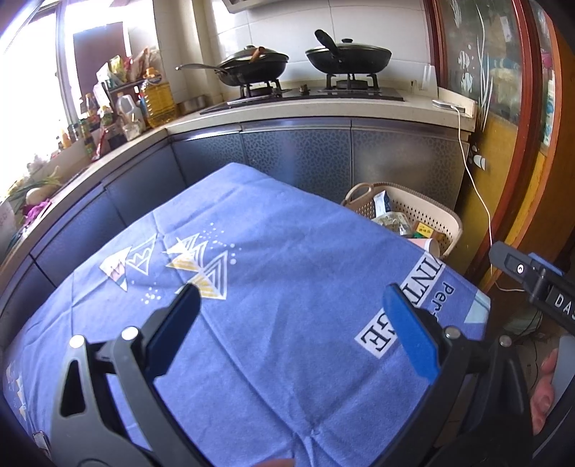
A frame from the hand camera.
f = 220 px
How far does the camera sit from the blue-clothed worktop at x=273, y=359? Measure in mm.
Roughly 197 mm.
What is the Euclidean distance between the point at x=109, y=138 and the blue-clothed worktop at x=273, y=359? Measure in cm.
124.3 cm
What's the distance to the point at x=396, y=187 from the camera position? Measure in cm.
56.4 cm, roughly.
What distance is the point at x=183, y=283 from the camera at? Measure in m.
It's roughly 0.275 m from the lens.
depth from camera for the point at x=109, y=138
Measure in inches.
Around 31.1 in.
